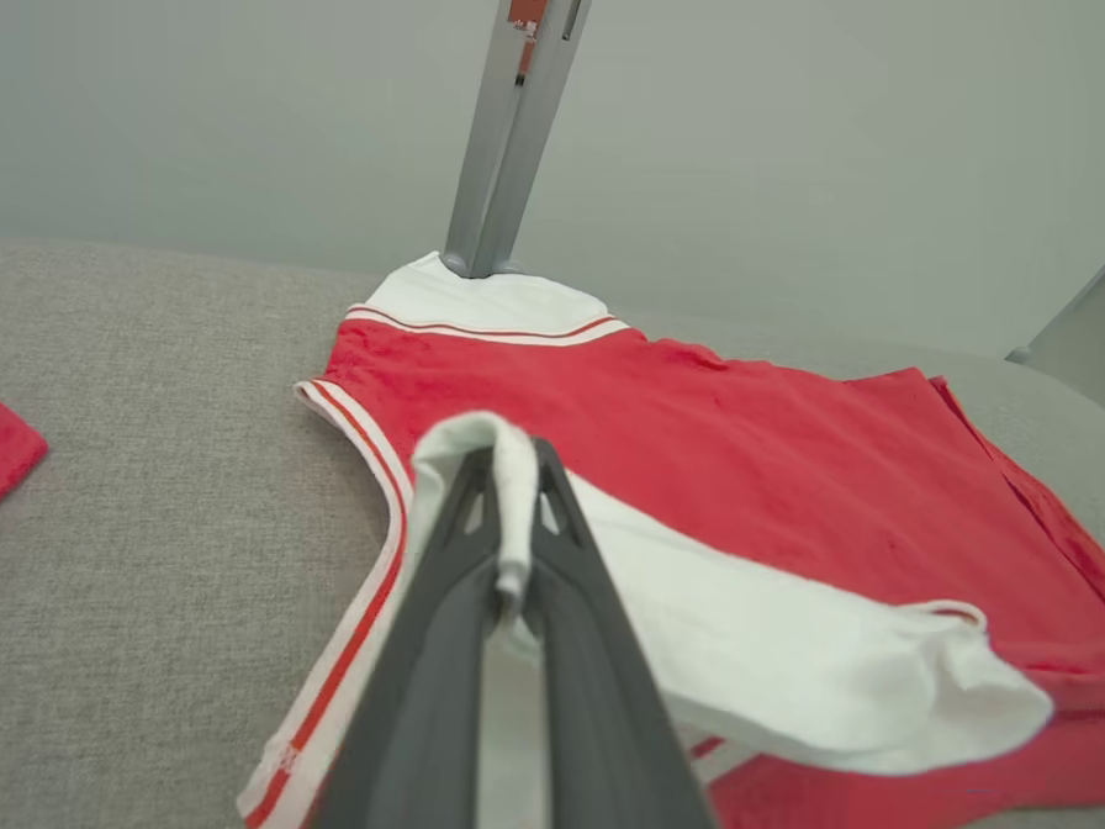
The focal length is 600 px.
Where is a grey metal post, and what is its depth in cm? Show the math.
Location: (512, 137)
Edges: (471, 124), (545, 143)
Apparent size = sqrt((545 - 471)^2 + (143 - 124)^2) = 76 px
Real size ≈ 7.6 cm
Depth = focal length * real size / apparent size = 600 * 7.6 / 76 = 60.0 cm
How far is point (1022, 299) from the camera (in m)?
0.915
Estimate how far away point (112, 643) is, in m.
0.160
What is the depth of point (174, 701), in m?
0.154
